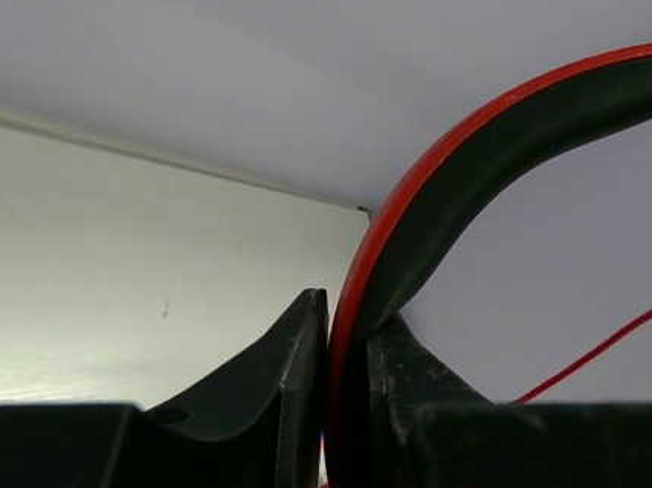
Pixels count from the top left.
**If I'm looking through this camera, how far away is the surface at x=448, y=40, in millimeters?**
Depth: 670 mm.

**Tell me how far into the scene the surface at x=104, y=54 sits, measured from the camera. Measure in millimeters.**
It's about 572 mm away.

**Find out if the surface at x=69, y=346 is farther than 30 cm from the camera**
yes

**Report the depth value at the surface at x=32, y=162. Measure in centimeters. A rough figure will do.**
About 61 cm.

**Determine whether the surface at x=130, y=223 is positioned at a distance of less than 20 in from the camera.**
no

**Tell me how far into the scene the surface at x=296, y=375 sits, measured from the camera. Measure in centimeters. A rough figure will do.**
Its depth is about 9 cm.

